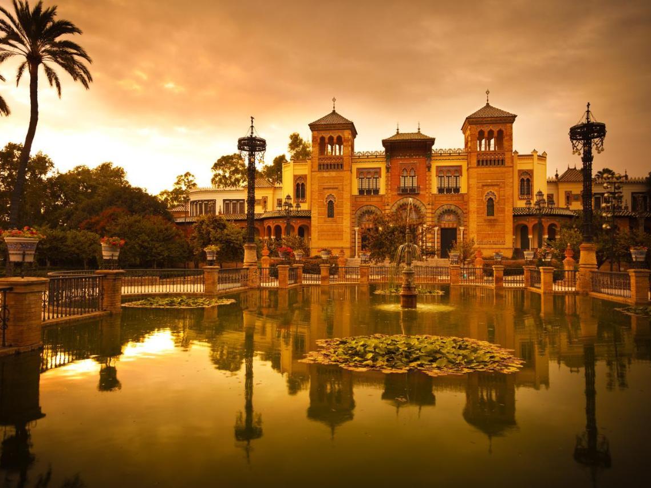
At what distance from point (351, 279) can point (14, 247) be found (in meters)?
21.8

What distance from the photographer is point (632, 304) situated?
597 inches

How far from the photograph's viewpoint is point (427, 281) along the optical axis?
27957mm

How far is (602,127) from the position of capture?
21.2m

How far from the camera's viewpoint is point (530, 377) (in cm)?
625

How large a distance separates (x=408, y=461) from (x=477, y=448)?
72 centimetres

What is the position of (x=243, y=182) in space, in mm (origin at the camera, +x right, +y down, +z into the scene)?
(-11980, -8980, 63638)

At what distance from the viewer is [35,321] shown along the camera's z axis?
7768 mm

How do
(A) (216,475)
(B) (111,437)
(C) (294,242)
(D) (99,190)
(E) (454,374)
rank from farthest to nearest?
1. (D) (99,190)
2. (C) (294,242)
3. (E) (454,374)
4. (B) (111,437)
5. (A) (216,475)

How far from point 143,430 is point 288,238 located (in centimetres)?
3201

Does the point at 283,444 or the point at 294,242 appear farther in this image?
the point at 294,242

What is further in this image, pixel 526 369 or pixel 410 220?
pixel 410 220

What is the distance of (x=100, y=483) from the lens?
334 centimetres

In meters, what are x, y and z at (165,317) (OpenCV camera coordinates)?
(-4.35, 2.01, 11.87)

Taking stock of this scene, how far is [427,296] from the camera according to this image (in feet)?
62.9

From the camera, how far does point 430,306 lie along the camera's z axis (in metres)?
15.0

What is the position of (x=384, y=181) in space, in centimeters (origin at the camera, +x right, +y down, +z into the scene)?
(641, -685, 4783)

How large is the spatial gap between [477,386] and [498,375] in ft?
2.48

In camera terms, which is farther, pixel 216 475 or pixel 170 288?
pixel 170 288

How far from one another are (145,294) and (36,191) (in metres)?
30.8

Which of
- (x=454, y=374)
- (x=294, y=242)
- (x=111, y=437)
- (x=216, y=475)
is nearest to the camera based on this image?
(x=216, y=475)

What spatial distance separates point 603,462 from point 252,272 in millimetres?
19306

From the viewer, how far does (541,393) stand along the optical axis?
555cm
